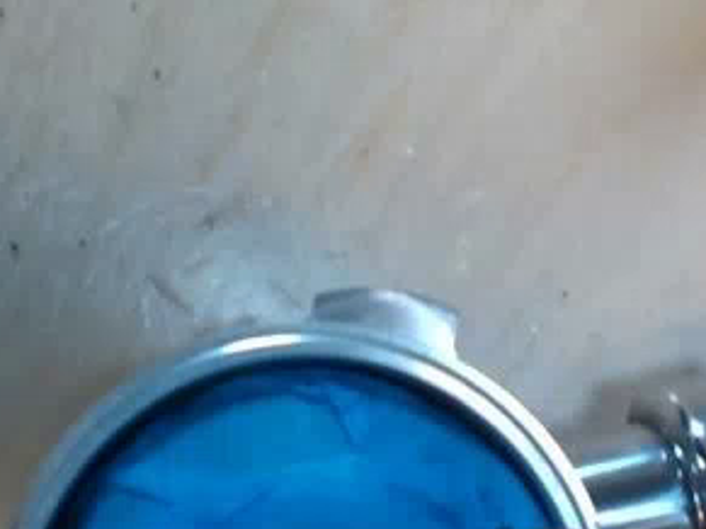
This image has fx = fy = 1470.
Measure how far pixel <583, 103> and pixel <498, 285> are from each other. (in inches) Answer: Approximately 0.9 in
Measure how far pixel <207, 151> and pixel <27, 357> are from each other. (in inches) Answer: Approximately 1.2 in
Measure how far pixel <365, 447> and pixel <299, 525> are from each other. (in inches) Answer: Approximately 0.6 in
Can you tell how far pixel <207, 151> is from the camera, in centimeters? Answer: Approximately 15.9 cm
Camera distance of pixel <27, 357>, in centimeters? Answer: Approximately 15.3 cm
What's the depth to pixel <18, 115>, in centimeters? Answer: Approximately 15.4 cm
